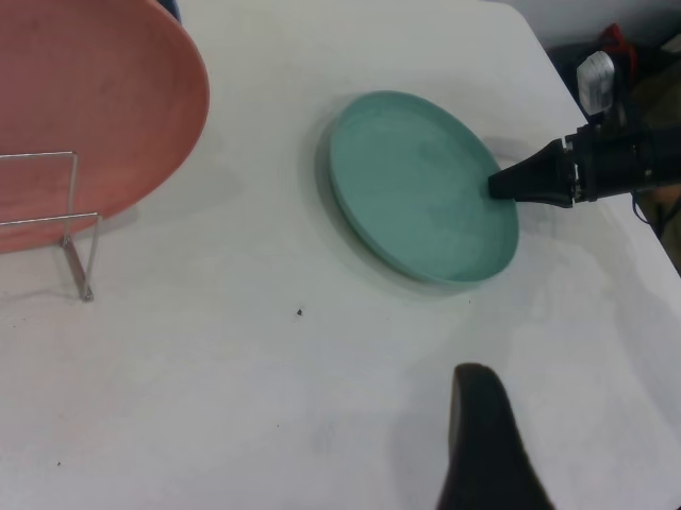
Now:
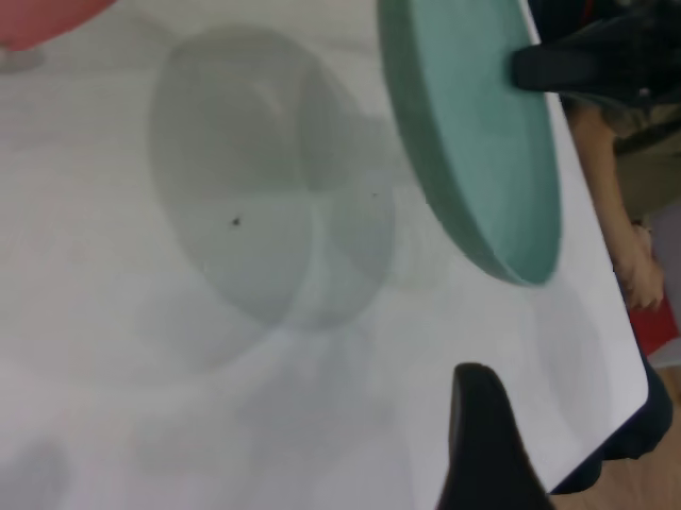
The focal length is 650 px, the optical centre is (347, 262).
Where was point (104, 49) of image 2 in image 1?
[189, 199]
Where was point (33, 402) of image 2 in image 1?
[156, 472]
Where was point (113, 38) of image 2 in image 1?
[194, 190]
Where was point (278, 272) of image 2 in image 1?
[345, 351]
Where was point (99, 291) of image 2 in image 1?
[199, 382]
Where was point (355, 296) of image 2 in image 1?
[419, 365]
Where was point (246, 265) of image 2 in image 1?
[316, 348]
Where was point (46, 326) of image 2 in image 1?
[161, 413]
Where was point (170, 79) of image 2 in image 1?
[241, 212]
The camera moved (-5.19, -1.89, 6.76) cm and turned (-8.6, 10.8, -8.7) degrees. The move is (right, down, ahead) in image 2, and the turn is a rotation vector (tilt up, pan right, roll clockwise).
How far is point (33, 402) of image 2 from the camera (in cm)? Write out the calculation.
In image 1: (156, 472)
Lens distortion: small
Corrected for the turn = (156, 472) rotated by (8.6, -10.8, 8.7) degrees = (-2, 339)
Parallax in y = 339 - 402 = -63 px
Pixels from centre = 339 - 262 = 77 px
Depth = (focal length * move down - pixels from centre * move ahead) / parallax = (650 * (-1.89) - 77 * 6.76) / (-63) = (-1228.5 - 520.52) / (-63) = -1749.02 / (-63) = 27.8 cm
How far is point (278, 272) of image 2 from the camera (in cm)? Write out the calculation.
In image 1: (345, 351)
Lens distortion: small
Corrected for the turn = (345, 351) rotated by (8.6, -10.8, 8.7) degrees = (215, 243)
Parallax in x = 215 - 278 = -63 px
Pixels from centre = 215 - 347 = -132 px
Depth = (focal length * move right - pixels from centre * move ahead) / parallax = (650 * (-5.19) - (-132) * 6.76) / (-63) = (-3373.5 - (-892.32)) / (-63) = -2481.18 / (-63) = 39.4 cm
